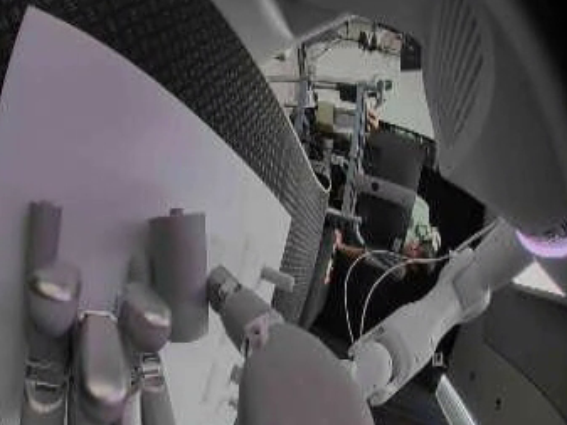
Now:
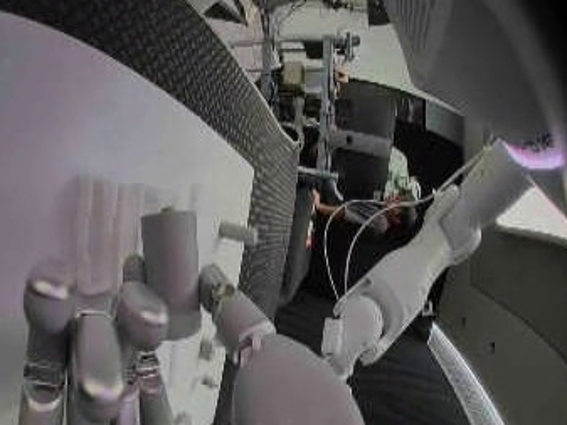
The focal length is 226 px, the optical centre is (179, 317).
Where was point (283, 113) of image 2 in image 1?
[313, 152]
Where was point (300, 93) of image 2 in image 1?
[331, 133]
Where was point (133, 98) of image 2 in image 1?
[213, 157]
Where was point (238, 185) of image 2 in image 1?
[276, 232]
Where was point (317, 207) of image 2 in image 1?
[338, 247]
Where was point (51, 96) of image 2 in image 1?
[157, 149]
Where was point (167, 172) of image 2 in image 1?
[228, 221]
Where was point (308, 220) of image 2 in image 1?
[329, 259]
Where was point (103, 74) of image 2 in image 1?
[194, 135]
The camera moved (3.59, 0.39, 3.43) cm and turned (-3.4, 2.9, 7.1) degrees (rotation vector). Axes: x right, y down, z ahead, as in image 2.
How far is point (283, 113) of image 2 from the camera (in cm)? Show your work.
Same point in image 1: (313, 152)
Lens distortion: too large to triangulate
Depth ≈ 110.3 cm
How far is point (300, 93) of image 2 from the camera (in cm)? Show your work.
Same point in image 1: (331, 133)
Lens distortion: too large to triangulate
Depth ≈ 93.3 cm
